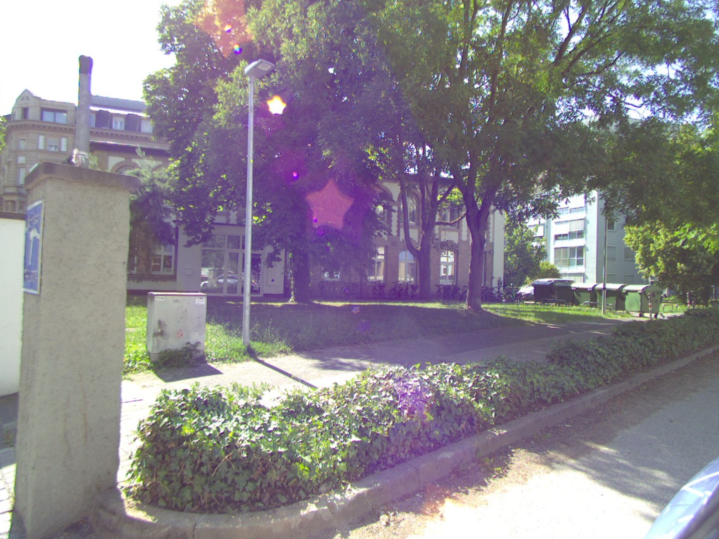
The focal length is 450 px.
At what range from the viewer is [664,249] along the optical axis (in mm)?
36264

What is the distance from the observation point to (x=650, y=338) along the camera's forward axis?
315 inches

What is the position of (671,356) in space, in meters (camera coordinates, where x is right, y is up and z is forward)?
(5.57, -1.50, 8.45)

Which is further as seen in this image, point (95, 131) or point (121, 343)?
point (121, 343)

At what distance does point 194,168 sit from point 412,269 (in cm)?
1541

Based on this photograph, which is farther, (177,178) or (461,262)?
(461,262)

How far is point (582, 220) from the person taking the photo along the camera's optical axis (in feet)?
177

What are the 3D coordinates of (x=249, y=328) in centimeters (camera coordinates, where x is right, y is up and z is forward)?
(-223, -114, 901)

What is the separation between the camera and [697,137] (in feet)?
38.4

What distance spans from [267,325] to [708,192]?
10.3 m

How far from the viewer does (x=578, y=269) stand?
5434 centimetres

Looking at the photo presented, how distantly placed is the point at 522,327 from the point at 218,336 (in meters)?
8.01

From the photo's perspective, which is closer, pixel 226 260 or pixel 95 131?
pixel 95 131

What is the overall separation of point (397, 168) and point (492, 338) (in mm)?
4333

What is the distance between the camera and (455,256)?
3062cm

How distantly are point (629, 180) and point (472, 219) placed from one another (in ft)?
18.4

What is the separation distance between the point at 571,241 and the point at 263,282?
4362cm

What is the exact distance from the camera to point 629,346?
7.00 meters

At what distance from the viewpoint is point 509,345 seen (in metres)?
9.09

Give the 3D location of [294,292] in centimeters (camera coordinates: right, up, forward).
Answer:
(-280, -95, 1938)

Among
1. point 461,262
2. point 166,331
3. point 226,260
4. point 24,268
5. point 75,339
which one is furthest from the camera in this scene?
point 24,268

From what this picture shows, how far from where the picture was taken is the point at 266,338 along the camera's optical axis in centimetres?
801

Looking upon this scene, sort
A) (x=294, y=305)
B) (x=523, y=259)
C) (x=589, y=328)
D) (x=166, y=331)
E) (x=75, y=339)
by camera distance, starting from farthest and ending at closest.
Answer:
(x=523, y=259)
(x=294, y=305)
(x=589, y=328)
(x=75, y=339)
(x=166, y=331)
